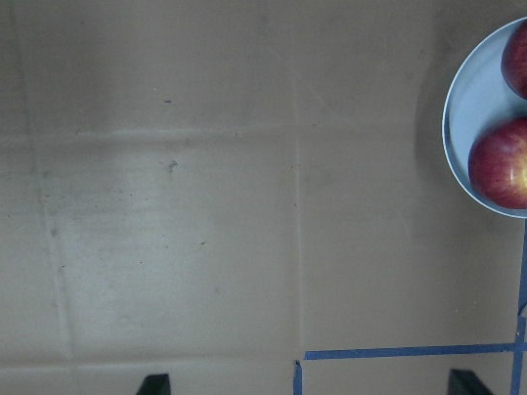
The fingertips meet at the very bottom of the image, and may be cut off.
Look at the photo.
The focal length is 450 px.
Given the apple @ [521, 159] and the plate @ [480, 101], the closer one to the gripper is the apple.
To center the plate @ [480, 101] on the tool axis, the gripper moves 17.8 cm to the right and 14.1 cm up.
